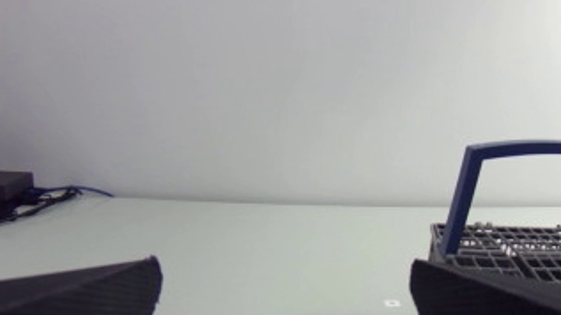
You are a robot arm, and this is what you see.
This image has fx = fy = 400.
### Which sits further from the lens, the basket at column 542, row 262 or the spot at column 521, row 211?
The spot at column 521, row 211

### Work out how far the spot at column 170, row 223 is from the camera's viewpoint. Answer in millimeters.
About 673 mm

### Which is the far one, the spot at column 25, row 71 or the spot at column 204, row 261?
The spot at column 25, row 71

### How far is the spot at column 264, row 153 from where the picture was taken (millimeters)?
About 797 mm

### From the camera's viewpoint, is the spot at column 239, row 289 closer in than the spot at column 45, row 172?
Yes

### In three-dimensional space, how far apart are the spot at column 521, row 211 and the basket at column 542, row 262 (millimeters)?
About 611 mm

